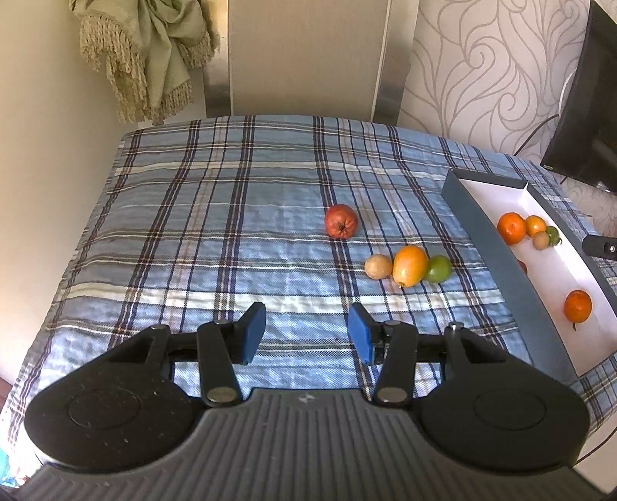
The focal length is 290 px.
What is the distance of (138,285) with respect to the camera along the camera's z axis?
0.228m

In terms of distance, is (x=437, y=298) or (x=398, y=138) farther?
(x=398, y=138)

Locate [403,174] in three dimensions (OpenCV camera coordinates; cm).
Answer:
(13.7, -9.9, 39.4)

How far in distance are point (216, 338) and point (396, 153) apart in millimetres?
420

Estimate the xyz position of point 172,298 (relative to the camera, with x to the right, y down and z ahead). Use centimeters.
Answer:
(-11.5, 4.8, 22.4)

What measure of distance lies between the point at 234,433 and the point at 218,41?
563 millimetres

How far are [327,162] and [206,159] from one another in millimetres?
173

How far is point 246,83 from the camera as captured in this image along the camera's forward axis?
1.595 feet

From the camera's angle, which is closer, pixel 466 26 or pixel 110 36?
pixel 110 36

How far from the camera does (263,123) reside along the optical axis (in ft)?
1.348

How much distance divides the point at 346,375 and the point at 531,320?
17.7cm

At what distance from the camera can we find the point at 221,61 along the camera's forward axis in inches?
17.35

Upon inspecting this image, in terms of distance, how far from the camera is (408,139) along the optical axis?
0.445m

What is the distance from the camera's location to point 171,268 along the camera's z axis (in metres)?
0.247

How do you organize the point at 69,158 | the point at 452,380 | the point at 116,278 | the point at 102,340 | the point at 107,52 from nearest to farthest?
the point at 452,380 → the point at 102,340 → the point at 116,278 → the point at 107,52 → the point at 69,158

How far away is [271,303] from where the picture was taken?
0.232m

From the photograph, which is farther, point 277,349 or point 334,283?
point 334,283

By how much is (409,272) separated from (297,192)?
16.6 centimetres

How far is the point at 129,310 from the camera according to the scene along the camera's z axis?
20.8 cm

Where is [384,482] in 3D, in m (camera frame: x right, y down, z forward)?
(0.013, 0.042, 0.036)

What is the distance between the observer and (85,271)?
9.30 inches

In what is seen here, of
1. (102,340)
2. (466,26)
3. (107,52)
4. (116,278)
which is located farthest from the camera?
(466,26)

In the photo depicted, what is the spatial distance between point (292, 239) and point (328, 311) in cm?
8.7
